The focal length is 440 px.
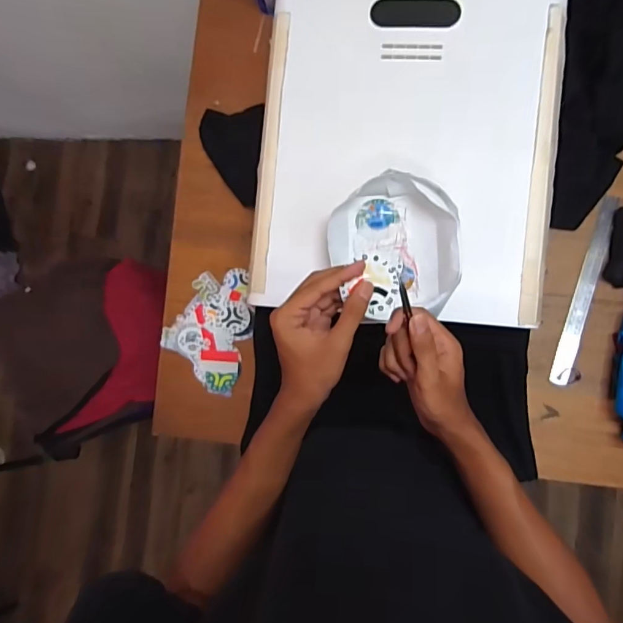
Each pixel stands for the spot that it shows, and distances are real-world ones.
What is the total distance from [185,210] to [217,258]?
10.3cm

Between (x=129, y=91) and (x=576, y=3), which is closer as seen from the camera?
(x=576, y=3)

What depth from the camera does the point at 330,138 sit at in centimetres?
62.9

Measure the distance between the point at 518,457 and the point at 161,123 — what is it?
171.9cm

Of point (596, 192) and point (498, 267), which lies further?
point (596, 192)

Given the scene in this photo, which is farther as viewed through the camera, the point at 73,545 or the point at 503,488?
the point at 73,545

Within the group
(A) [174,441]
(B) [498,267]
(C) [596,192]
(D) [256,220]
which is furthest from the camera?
(A) [174,441]

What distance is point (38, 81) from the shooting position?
1.642m

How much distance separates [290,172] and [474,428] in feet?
1.387

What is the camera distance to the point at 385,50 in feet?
2.041

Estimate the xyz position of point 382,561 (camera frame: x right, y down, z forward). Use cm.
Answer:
(7.2, 25.4, 42.5)

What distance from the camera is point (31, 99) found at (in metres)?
1.666

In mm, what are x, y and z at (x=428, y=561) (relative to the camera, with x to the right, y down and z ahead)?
(118, 252, 420)

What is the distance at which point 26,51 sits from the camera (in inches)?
62.18

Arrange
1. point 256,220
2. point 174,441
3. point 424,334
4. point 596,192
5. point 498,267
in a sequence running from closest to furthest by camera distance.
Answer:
point 424,334, point 498,267, point 256,220, point 596,192, point 174,441

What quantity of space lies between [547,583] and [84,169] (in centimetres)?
194.8

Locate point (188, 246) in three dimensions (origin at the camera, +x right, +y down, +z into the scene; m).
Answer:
(-0.225, -0.118, 0.823)

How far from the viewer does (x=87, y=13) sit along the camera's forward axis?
1579 mm

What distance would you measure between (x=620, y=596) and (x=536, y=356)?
1.231 m

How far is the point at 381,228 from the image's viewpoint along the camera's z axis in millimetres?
598

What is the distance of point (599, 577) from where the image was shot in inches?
53.00

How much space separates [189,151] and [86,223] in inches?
44.46

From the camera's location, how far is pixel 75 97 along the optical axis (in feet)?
5.519
